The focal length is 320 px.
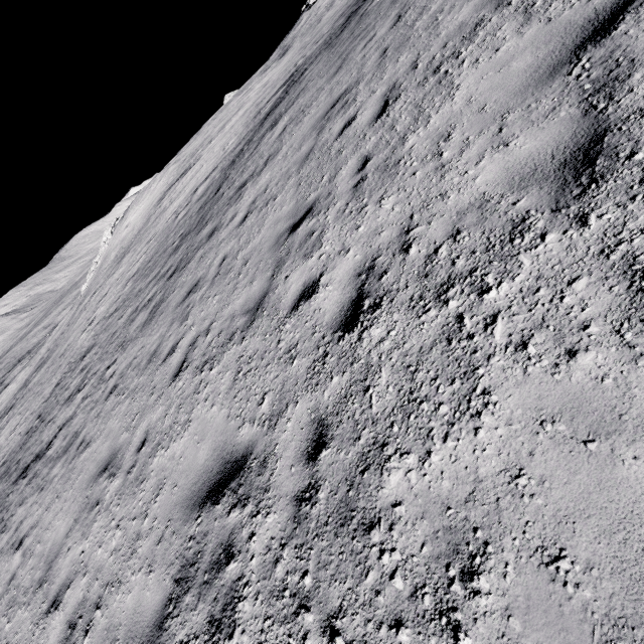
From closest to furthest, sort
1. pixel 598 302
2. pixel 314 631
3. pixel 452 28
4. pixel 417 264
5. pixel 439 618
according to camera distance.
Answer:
pixel 439 618 → pixel 598 302 → pixel 314 631 → pixel 417 264 → pixel 452 28

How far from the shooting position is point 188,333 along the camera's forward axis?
265 inches

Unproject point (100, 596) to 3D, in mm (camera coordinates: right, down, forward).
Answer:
(-2818, 3483, 4090)

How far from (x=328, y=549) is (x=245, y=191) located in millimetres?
9429

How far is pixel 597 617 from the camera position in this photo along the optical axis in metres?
1.38

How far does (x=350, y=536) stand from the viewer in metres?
2.28

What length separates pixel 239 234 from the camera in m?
7.74

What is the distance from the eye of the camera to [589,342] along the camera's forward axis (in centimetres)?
189

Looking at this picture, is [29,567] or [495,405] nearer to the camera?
[495,405]

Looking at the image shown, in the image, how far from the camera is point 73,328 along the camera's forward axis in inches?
994

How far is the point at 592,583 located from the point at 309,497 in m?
1.83

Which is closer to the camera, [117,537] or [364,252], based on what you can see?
[364,252]

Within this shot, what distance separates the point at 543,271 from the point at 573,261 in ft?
0.56

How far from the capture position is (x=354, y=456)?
2580 mm

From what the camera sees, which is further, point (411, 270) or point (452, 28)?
point (452, 28)

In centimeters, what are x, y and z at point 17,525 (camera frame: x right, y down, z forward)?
(-795, 532, 841)

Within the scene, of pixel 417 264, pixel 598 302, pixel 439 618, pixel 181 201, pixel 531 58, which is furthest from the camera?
pixel 181 201

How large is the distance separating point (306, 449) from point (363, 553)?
983 mm

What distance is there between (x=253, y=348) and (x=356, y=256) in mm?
1929

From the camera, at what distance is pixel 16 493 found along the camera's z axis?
1046cm

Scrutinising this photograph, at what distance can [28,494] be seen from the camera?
30.5 ft

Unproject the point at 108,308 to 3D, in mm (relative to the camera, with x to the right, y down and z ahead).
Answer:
(-11818, -751, 17797)

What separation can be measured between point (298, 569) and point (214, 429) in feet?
7.20
